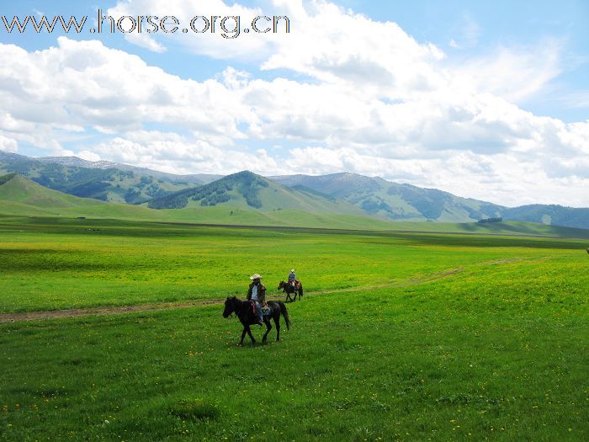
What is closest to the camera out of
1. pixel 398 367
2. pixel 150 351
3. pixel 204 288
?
pixel 398 367

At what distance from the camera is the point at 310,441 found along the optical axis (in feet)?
37.7

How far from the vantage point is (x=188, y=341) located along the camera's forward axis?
898 inches

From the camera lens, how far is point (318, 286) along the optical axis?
159ft

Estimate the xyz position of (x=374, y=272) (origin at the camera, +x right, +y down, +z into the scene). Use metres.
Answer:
(12.16, 7.77, 63.94)

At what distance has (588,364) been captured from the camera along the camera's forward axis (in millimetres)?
17312

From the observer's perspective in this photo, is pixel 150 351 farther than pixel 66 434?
Yes

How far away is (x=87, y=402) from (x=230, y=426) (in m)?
5.53

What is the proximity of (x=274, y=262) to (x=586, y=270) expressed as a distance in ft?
159

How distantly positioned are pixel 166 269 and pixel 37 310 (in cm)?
3326

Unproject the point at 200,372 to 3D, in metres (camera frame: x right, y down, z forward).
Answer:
(-3.86, 6.23, 17.39)

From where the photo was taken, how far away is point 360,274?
60.6 metres

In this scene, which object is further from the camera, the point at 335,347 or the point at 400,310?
the point at 400,310

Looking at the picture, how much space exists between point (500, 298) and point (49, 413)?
32046mm

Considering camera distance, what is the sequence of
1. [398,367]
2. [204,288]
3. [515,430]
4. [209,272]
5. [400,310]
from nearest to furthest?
[515,430]
[398,367]
[400,310]
[204,288]
[209,272]

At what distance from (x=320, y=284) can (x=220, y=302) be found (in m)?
16.3

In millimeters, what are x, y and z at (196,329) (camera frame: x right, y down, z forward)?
(-6090, 6743, 26250)

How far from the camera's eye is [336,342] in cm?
2200

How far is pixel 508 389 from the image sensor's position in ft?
48.4

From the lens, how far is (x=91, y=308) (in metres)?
35.2

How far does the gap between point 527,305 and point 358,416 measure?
80.5 feet

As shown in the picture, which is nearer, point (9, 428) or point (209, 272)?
point (9, 428)

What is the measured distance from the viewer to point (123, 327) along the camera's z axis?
1063 inches
